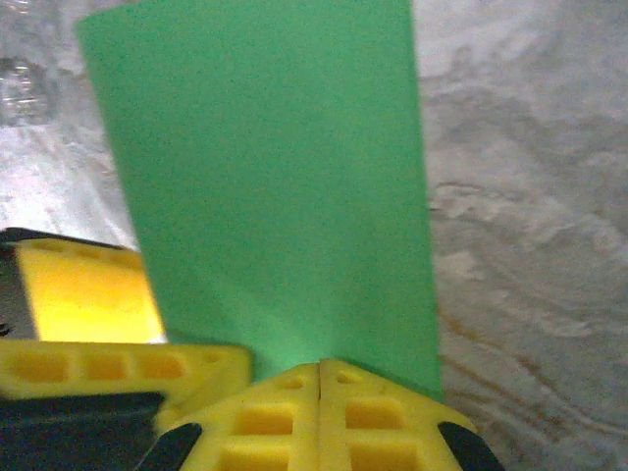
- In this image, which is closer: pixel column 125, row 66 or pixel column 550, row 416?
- Pixel column 550, row 416
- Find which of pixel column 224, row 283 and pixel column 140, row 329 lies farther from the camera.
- Pixel column 140, row 329
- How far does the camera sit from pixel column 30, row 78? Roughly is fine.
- 221mm
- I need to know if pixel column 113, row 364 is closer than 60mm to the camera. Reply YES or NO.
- NO
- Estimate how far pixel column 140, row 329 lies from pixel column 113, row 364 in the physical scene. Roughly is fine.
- 68mm
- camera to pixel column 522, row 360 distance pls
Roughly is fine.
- 62mm
